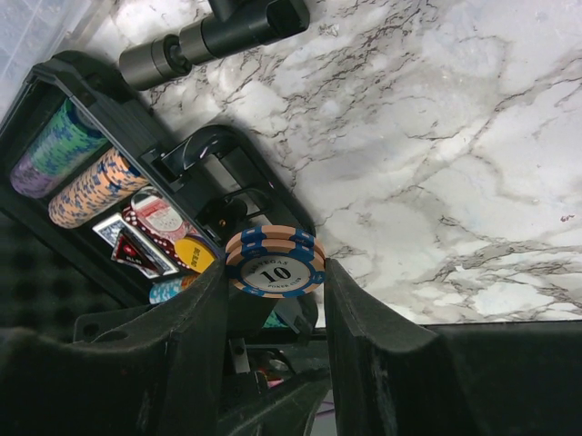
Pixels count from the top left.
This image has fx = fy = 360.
<question>Could you work out the distance between the tray at x=64, y=91 and the red card deck at x=122, y=232? Tell me briefly.</question>
<answer>Close to 6.9 inches.</answer>
<question>I'm checking: the surface at x=145, y=64 further than 4 inches from the camera? Answer yes or no.</question>
<answer>Yes.</answer>
<question>State how much farther from the camera the red card deck at x=122, y=232 is than the surface at x=211, y=94. Tell me briefly.</question>
<answer>It's 4.7 inches farther away.</answer>
<question>Report the depth value at the surface at x=530, y=324. Tell me briefly.</question>
<answer>That's 11.7 inches.</answer>
<question>Identify whichever of the yellow button at x=195, y=254 and the tray at x=64, y=91 lies farther from the camera. Tell me briefly.</question>
<answer>The yellow button, it's more distant.</answer>
<question>Of the surface at x=524, y=118 and the surface at x=325, y=272, which one is farther from the camera? Tell me briefly.</question>
<answer>the surface at x=524, y=118</answer>
<question>Please report the distance between the lens and the surface at x=46, y=261. Tell me briefly.</question>
<answer>Roughly 15.9 inches from the viewpoint.</answer>
<question>depth from camera for the surface at x=496, y=233
Tell me briefly.</question>
<answer>I'd estimate 9.8 inches.</answer>
